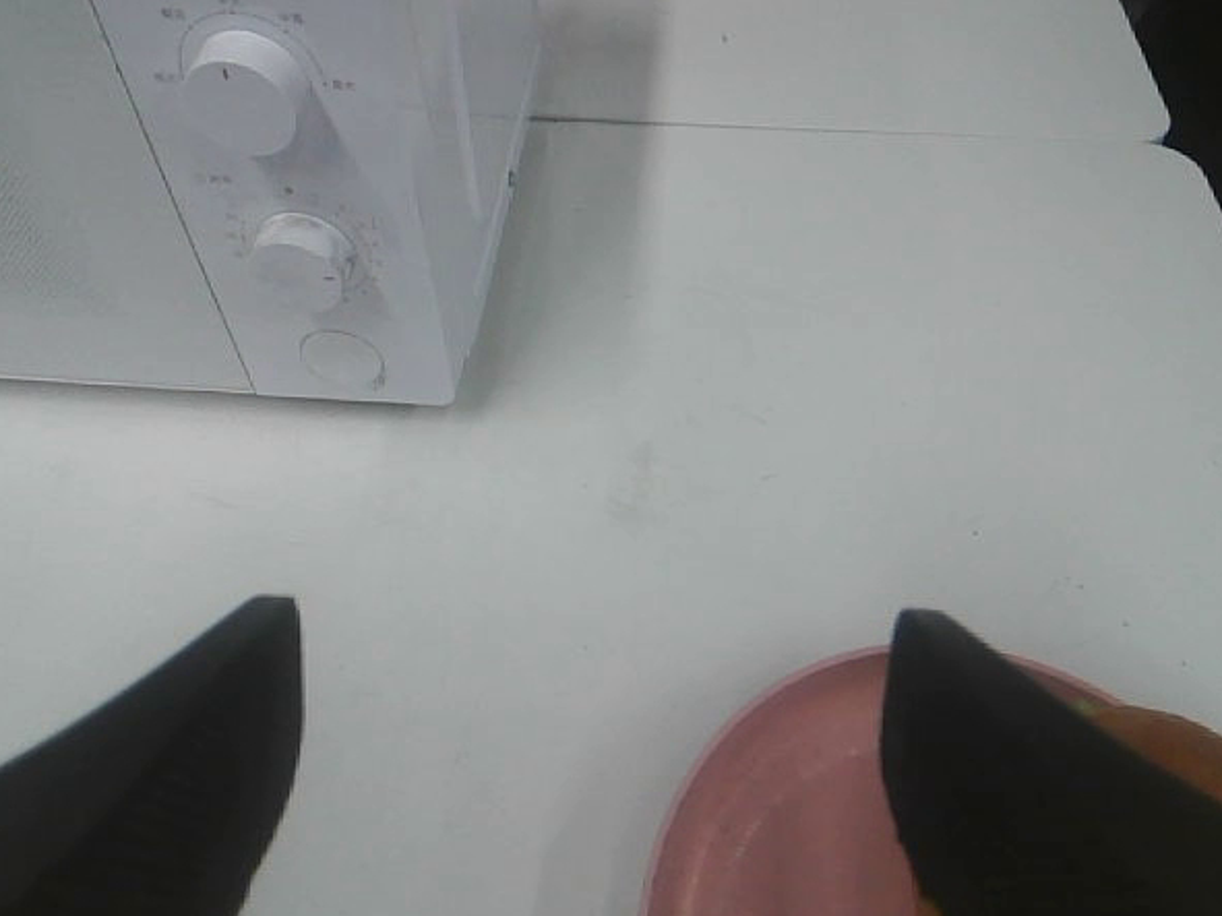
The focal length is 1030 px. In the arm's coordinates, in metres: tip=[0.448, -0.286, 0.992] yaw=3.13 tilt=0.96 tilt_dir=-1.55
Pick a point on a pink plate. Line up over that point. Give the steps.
Pink plate: pixel (770, 840)
Spot straight below the gripper: below the image
Error right in the image ≈ 0.050 m
Error up in the image ≈ 0.035 m
Image right, in the arm's axes = (cos(yaw), sin(yaw)) = (cos(3.13), sin(3.13)) = (-1.000, 0.012)
Image up, in the arm's axes = (-sin(yaw), cos(yaw)) = (-0.012, -1.000)
Move = error right × image right + error up × image up = 0.050 × (-1.000, 0.012) + 0.035 × (-0.012, -1.000) = (-0.050, -0.034) m
New position = tip + move = (0.448, -0.286) + (-0.050, -0.034) = (0.398, -0.320) m
Distance to move = √((-0.050)² + (-0.034)²) = 0.060 m
Already lined up (within 0.02 m)? 0.060 ≥ 0.02, so no
